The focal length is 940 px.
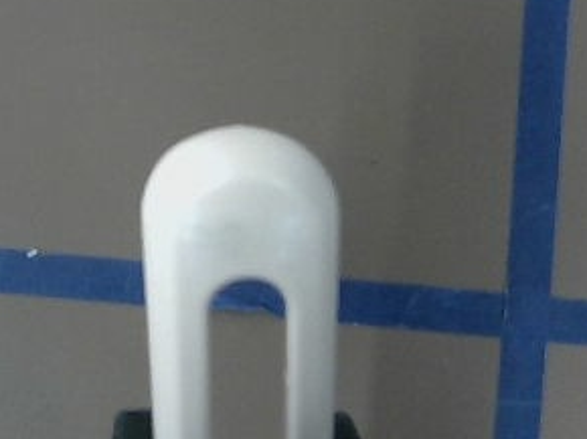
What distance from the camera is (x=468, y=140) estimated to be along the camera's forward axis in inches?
8.33

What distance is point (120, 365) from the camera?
208 mm

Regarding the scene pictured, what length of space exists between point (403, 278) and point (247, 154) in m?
0.087

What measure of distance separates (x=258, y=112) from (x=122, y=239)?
4.1cm

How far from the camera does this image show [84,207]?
204mm

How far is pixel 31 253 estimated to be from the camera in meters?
0.204

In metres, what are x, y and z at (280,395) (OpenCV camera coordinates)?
(-0.003, 0.038, 0.212)

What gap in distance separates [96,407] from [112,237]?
3.8cm

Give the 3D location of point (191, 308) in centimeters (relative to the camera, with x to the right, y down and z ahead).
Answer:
(-1.4, 1.2, 13.1)

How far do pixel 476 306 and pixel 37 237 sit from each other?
9.7 centimetres

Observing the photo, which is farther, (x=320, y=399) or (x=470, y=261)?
(x=470, y=261)

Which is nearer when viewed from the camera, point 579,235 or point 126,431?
point 126,431

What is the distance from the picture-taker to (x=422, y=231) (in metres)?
0.212

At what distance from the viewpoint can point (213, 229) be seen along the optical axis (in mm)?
130

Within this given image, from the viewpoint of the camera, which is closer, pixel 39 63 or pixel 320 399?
pixel 320 399

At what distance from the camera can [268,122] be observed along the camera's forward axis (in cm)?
20.7

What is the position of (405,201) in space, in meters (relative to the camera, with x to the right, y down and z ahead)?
(0.024, -0.004, 0.211)

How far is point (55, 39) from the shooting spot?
0.201 m

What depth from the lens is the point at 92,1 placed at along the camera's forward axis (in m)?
0.201

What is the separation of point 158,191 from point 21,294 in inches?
3.30

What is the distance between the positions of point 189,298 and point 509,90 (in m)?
0.109
